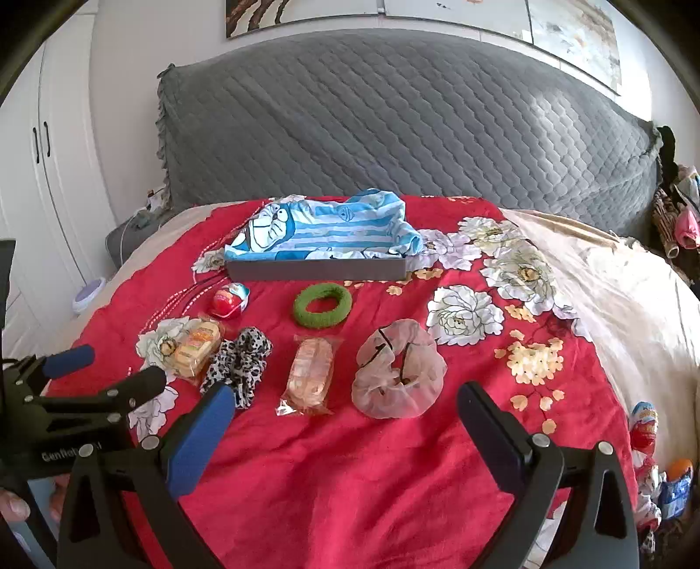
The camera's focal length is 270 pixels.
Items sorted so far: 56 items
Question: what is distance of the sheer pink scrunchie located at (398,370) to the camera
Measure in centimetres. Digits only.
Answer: 22.6

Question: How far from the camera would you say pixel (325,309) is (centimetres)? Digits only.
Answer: 35.9

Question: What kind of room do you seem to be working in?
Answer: A bedroom.

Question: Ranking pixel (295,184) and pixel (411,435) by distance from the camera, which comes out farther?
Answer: pixel (295,184)

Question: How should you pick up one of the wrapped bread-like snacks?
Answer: Grip it gently so that the soft contents aren't crushed inside the clear wrapper.

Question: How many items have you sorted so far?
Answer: 56 items.

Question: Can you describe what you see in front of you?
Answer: Several hair ties, two wrapped snacks and a small red-and-white item lie on a red floral cover, in front of a box lined with blue-and-white cartoon fabric.

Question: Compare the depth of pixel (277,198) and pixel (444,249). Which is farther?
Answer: pixel (277,198)

